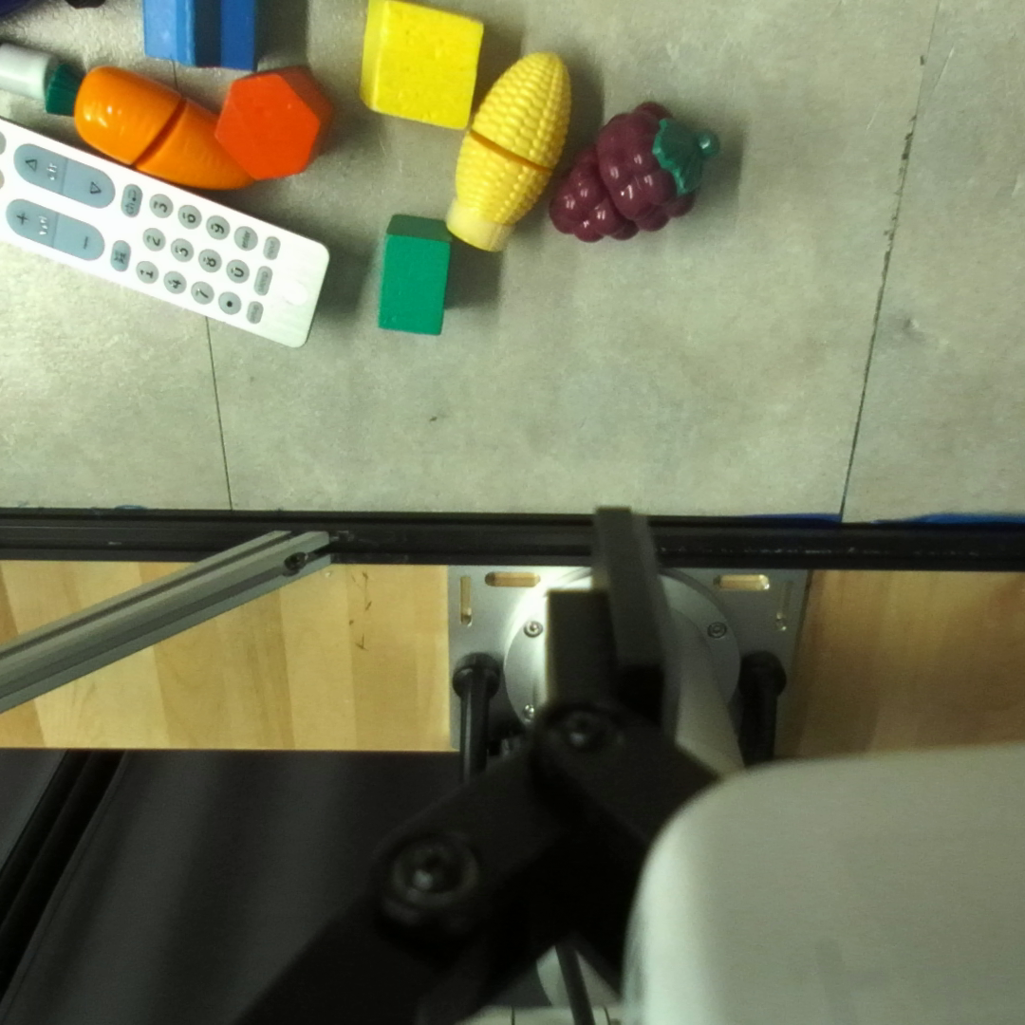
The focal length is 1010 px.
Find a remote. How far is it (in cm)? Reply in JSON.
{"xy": [54, 200], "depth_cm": 41.7}
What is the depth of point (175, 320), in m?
0.464
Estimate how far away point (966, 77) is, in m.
0.414
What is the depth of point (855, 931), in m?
0.068
